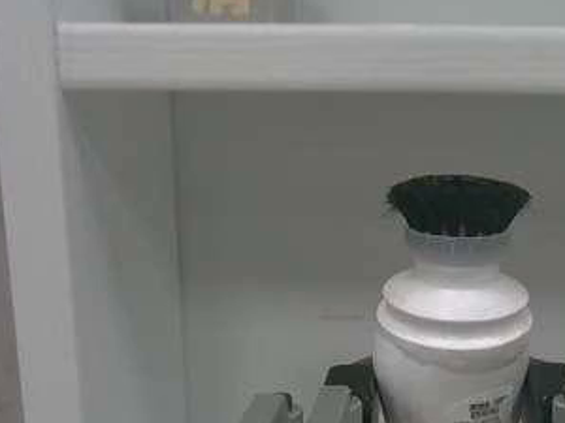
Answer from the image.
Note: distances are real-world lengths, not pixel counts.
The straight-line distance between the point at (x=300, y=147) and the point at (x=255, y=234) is 1.6 in.
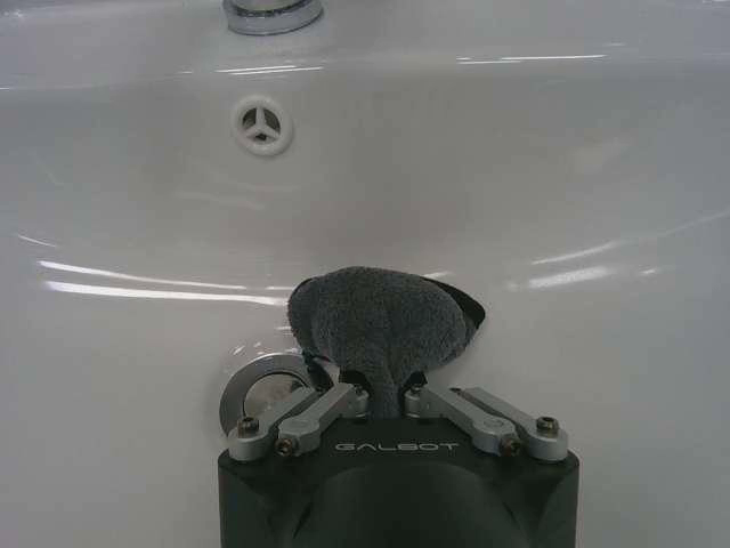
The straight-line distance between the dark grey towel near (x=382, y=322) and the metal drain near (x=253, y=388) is 3.9 in.
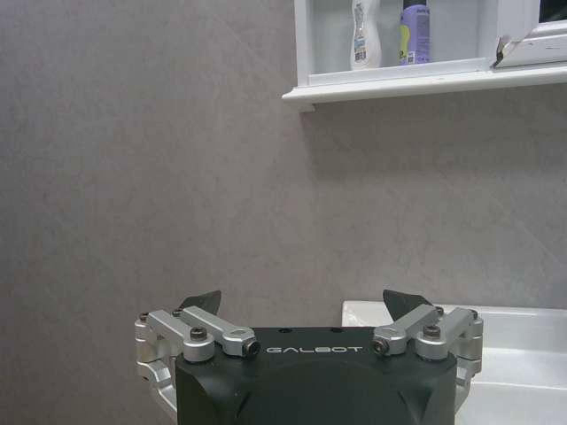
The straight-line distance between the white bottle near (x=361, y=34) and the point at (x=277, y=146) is 9.5 in.
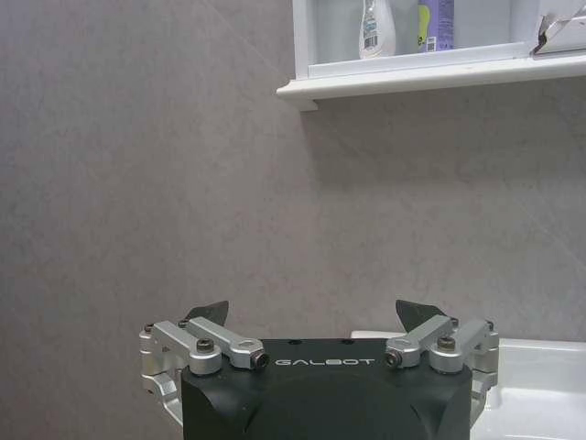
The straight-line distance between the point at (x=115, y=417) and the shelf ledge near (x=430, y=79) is 34.4 in.
